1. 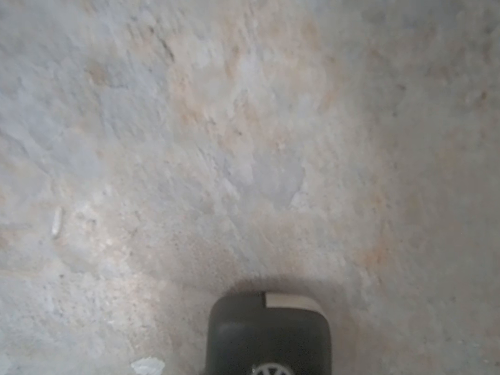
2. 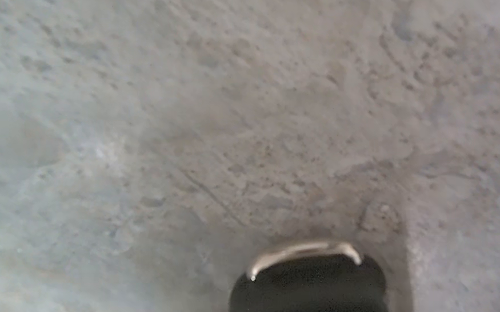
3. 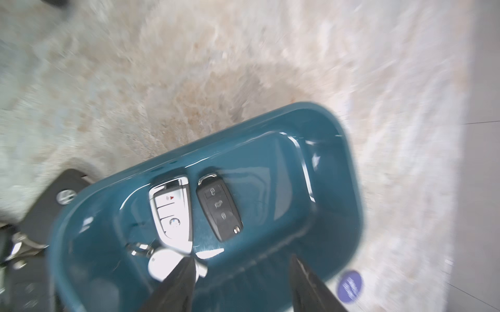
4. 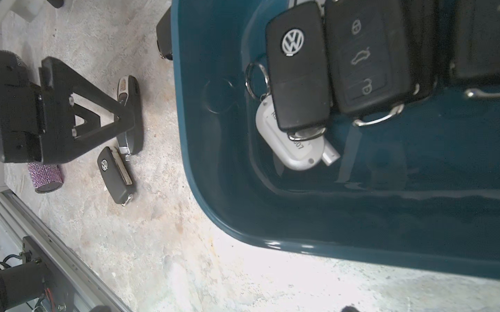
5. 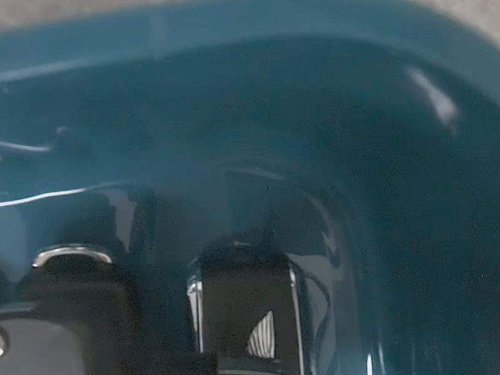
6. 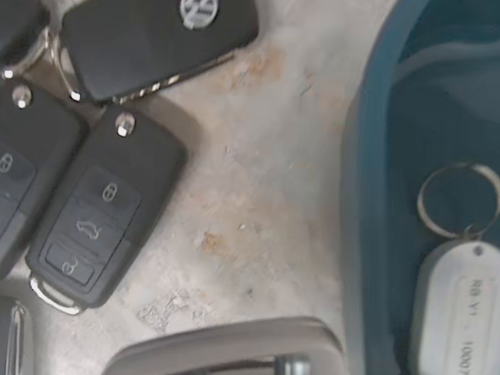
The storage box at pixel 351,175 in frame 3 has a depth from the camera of 169 millimeters.
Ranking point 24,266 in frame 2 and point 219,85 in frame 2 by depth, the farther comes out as point 24,266 in frame 2.
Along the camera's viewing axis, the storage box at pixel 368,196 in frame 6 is 119 millimeters out.
